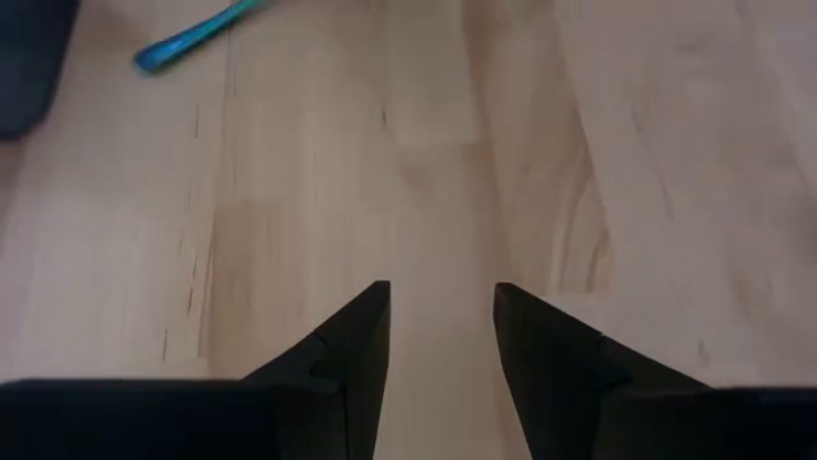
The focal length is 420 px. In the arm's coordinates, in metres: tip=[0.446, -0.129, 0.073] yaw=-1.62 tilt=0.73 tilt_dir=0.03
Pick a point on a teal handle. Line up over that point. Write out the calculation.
Teal handle: at (171, 49)
Going straight down, the gripper lands at: (448, 340)
Offset right in the image ≈ -0.146 m
Offset up in the image ≈ 0.156 m
Image right, in the arm's axes = (cos(yaw), sin(yaw)) = (cos(-1.62), sin(-1.62)) = (-0.049, -0.999)
Image up, in the arm's axes = (-sin(yaw), cos(yaw)) = (0.999, -0.049)
Move = offset right × image right + offset up × image up = -0.146 × (-0.049, -0.999) + 0.156 × (0.999, -0.049) = (0.163, 0.138) m
New position = tip + move = (0.446, -0.129) + (0.163, 0.138) = (0.609, 0.009) m
Length of the move = √(0.163² + 0.138²) = 0.214 m
Lined up before moving (within 0.02 m)? 0.214 ≥ 0.02, so no
